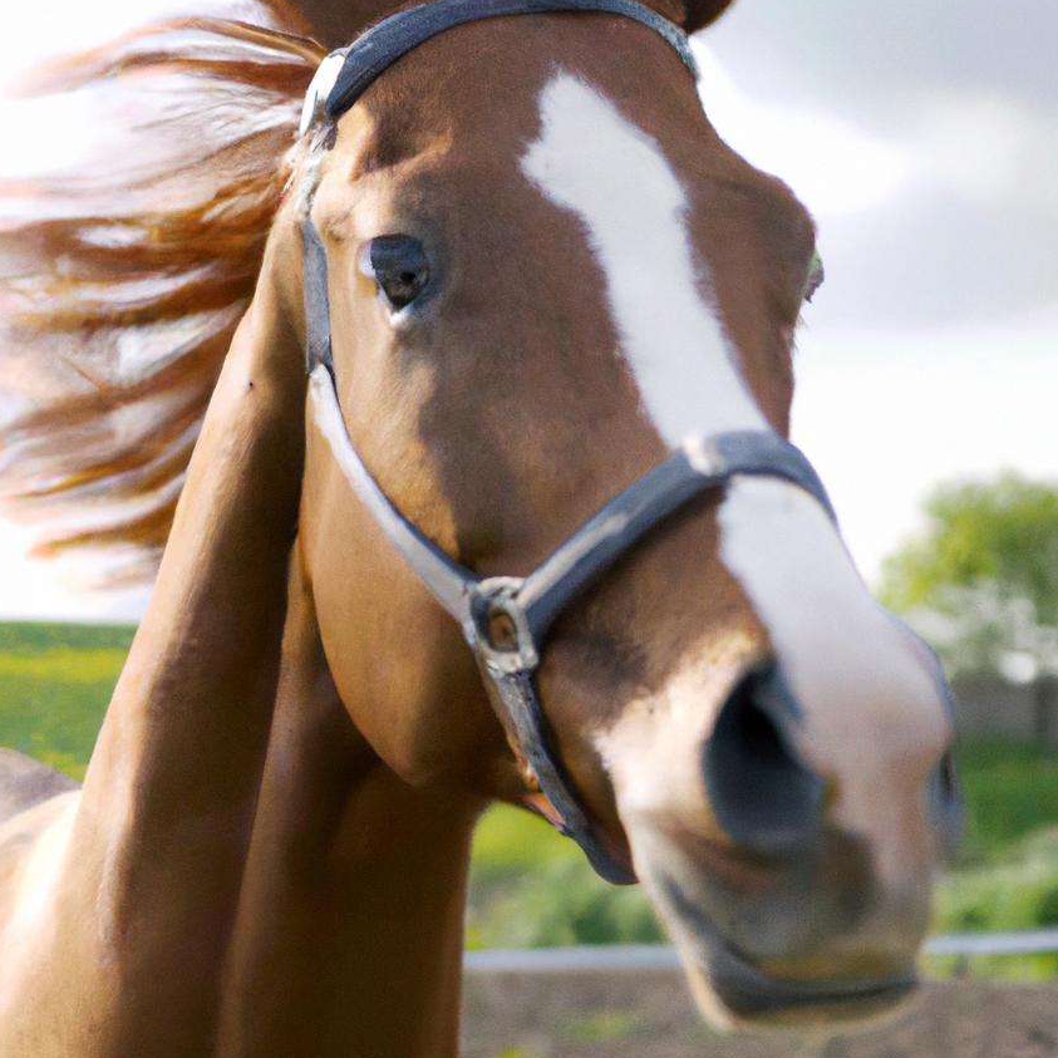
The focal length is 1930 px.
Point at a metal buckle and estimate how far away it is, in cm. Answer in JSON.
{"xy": [502, 628], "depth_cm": 99.0}
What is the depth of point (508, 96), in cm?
106.9
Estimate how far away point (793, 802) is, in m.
0.865
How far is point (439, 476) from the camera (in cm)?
101.8
